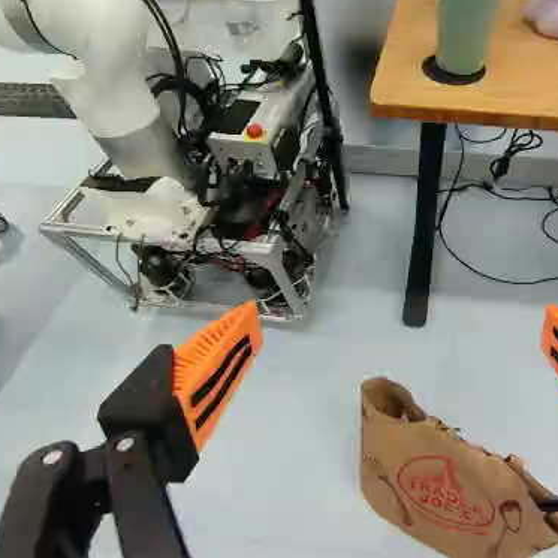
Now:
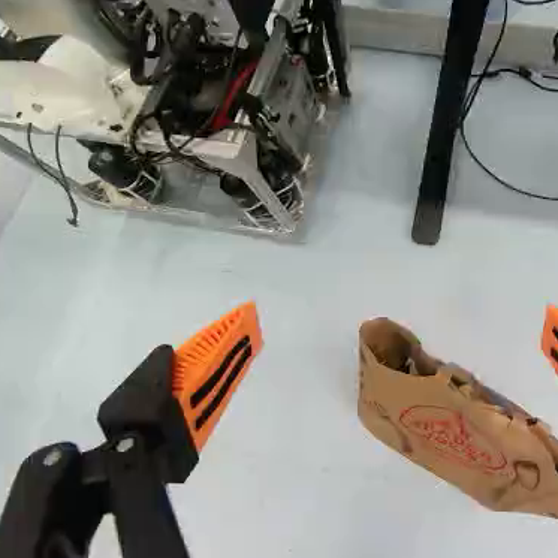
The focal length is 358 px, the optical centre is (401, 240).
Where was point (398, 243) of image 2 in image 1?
[391, 326]
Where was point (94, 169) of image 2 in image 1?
[145, 271]
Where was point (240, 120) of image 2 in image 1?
[273, 227]
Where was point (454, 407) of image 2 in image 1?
[443, 454]
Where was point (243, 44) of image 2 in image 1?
[277, 178]
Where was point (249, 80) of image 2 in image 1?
[279, 201]
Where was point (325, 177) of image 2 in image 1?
[328, 273]
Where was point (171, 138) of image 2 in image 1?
[222, 242]
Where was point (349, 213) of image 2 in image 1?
[348, 302]
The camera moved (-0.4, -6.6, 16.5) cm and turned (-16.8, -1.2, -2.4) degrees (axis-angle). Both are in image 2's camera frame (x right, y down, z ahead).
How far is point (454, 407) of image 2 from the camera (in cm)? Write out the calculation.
Match in image 1: (443, 454)
Lens distortion: small
Without the rotation = (443, 454) rotated by (16.8, 1.2, 2.4) degrees = (439, 332)
Disparity in y = 332 - 407 = -75 px
Pixels from centre = 332 - 240 = 92 px
Depth = (focal length × move down - pixels from centre × move ahead) / disparity = (358 × (-6.6) - 92 × 16.5) / (-75) = (-2362.8 - 1518) / (-75) = -3880.8 / (-75) = 51.7 cm
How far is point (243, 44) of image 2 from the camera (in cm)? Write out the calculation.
Match in image 1: (277, 178)
Lens distortion: small
Without the rotation = (277, 178) rotated by (16.8, 1.2, 2.4) degrees = (278, 56)
Disparity in x = 278 - 243 = 35 px
Pixels from centre = 278 - 401 = -123 px
Depth = (focal length × move right - pixels from centre × move ahead) / disparity = (358 × (-0.4) - (-123) × 16.5) / 35 = (-143.2 - (-2029.5)) / 35 = 1886.3 / 35 = 53.9 cm
